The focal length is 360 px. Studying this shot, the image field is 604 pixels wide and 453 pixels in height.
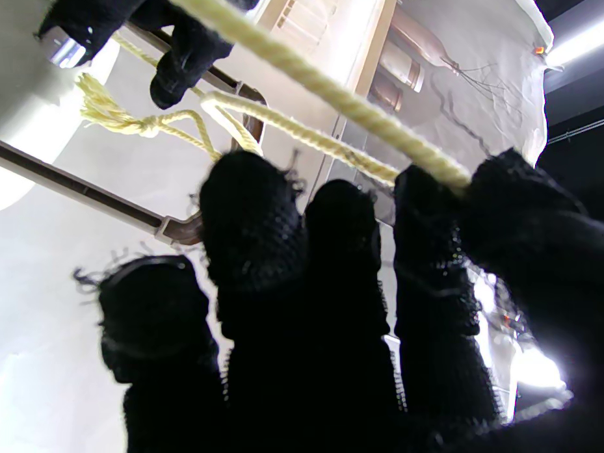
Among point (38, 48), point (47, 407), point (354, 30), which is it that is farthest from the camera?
point (354, 30)

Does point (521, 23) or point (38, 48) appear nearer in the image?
point (38, 48)

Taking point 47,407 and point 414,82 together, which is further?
point 414,82

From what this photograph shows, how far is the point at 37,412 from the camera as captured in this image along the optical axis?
416mm

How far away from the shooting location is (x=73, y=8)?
164mm

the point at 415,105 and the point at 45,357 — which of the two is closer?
the point at 45,357

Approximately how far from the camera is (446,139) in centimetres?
70.3

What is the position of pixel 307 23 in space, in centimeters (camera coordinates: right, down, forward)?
(1.1, -35.9, 62.8)

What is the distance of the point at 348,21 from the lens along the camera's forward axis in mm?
670

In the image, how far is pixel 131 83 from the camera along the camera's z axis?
477 millimetres

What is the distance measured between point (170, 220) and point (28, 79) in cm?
11.0

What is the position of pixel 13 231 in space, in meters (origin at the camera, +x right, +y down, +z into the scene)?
(-0.327, 0.005, 0.420)

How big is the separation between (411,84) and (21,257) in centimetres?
68.5

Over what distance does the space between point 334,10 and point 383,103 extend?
0.636 ft

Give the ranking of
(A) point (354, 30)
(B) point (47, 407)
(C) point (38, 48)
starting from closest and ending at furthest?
(C) point (38, 48)
(B) point (47, 407)
(A) point (354, 30)

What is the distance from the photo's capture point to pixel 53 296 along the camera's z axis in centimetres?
43.4

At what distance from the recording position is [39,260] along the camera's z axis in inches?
16.85

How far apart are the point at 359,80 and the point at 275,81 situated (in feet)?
0.630

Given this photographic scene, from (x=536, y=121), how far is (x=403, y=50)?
0.406m

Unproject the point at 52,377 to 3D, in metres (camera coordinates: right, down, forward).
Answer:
(-0.290, 0.177, 0.427)

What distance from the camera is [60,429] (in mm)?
425

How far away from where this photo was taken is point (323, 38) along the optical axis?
2.099ft

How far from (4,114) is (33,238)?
11.21 inches
